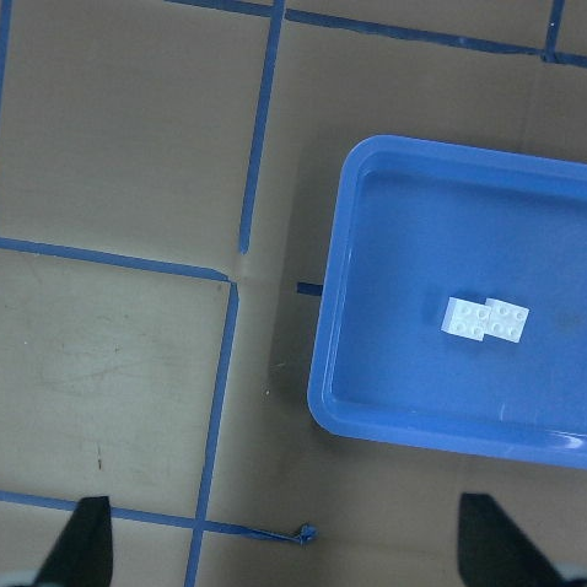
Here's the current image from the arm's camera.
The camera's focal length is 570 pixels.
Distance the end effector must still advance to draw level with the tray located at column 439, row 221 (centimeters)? 36.9 centimeters
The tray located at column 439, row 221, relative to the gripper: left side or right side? right
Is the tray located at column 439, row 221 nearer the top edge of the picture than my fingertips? yes
